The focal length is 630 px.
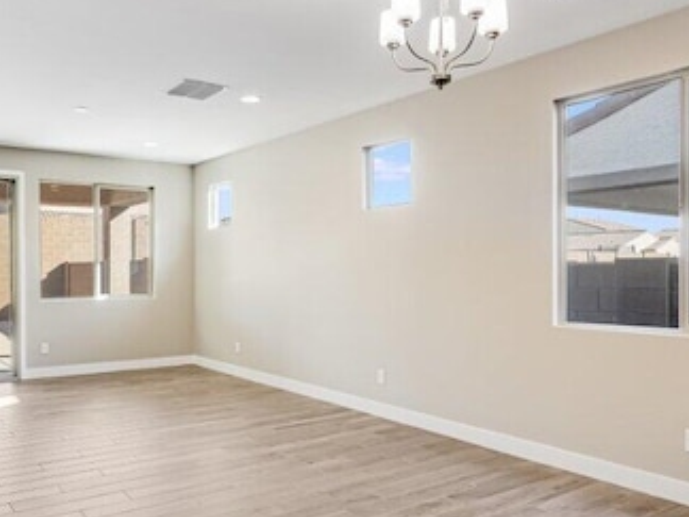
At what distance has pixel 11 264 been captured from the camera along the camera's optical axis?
6.87 metres

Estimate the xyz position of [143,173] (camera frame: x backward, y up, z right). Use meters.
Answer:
(-7.74, 1.08, -2.56)

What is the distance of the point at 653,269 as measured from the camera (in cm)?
399

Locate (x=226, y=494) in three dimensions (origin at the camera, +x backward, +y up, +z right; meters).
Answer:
(-3.51, -1.34, -0.68)

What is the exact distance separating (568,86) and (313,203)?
2.66m

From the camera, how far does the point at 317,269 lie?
242 inches

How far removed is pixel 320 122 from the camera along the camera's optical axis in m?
6.10

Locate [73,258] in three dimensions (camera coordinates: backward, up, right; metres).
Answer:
(-7.26, 0.00, -3.28)

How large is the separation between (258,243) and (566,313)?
3612mm

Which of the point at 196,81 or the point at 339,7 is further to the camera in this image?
the point at 196,81

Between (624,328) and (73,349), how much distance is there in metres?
5.80

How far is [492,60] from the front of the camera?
14.7 feet

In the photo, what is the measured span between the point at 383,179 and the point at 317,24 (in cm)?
210

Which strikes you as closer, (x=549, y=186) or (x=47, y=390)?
(x=549, y=186)

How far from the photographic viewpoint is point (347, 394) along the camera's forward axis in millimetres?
5816

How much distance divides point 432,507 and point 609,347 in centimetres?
147

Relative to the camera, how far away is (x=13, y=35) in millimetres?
3563

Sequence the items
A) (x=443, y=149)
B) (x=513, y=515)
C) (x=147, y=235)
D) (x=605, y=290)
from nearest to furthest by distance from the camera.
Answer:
(x=513, y=515), (x=605, y=290), (x=443, y=149), (x=147, y=235)

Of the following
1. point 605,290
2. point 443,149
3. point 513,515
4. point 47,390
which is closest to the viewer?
point 513,515

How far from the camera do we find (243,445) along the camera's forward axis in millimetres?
4486

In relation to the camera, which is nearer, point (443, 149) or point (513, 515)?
point (513, 515)

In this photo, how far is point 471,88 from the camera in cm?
480

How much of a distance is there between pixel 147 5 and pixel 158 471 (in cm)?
275
